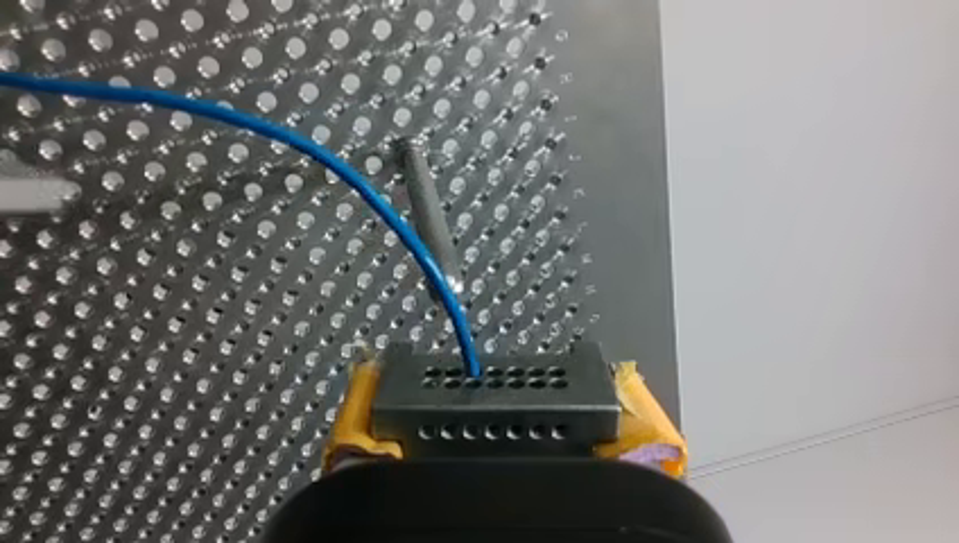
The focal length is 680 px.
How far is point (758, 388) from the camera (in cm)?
132.8
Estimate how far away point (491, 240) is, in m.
0.370
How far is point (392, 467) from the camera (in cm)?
8.5
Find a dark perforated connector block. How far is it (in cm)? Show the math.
Location: (537, 410)
Edge pixels: (376, 400), (616, 400)
Size in pixels = 616 − 376 = 240 px
True size ≈ 4.0 cm
Depth = focal length × true size / size in pixels = 680 × 4.0 / 240 = 11.3 cm
